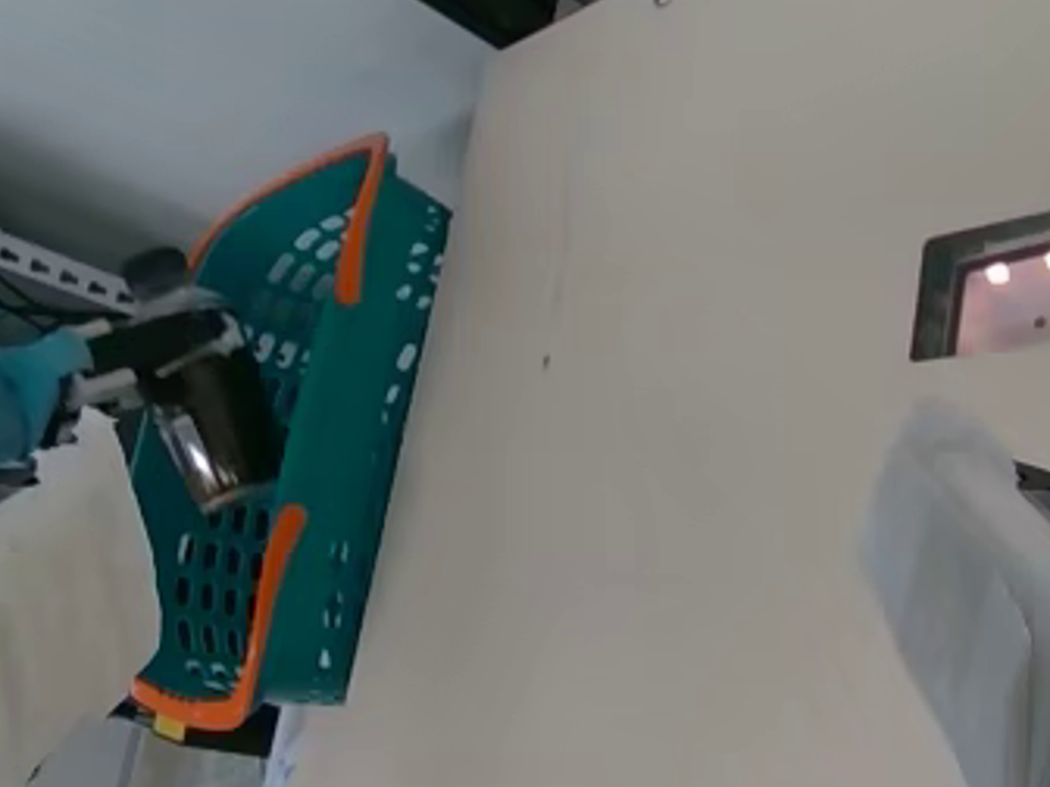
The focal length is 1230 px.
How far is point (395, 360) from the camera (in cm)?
75.0
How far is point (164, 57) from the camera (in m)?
0.99
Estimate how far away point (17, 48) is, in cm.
102.0
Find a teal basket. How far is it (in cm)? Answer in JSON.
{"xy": [339, 363], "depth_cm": 72.5}
